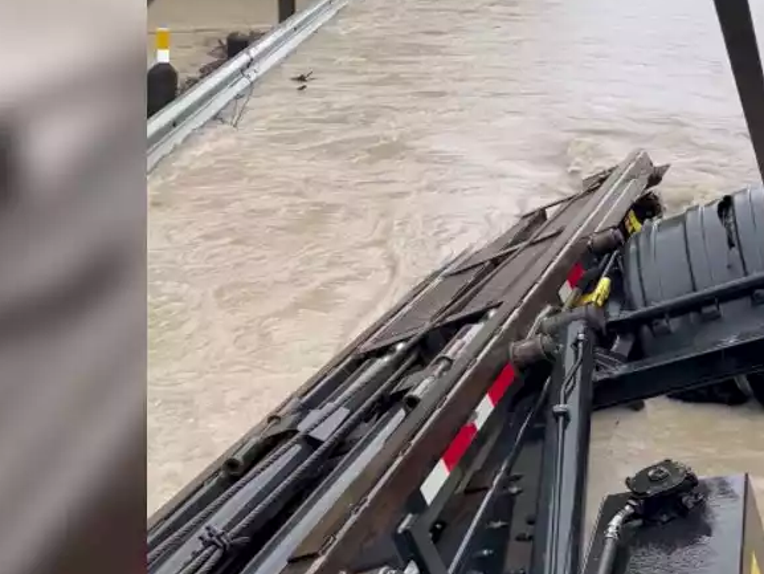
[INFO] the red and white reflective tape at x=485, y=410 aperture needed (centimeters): 4
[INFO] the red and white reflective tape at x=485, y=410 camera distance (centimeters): 388
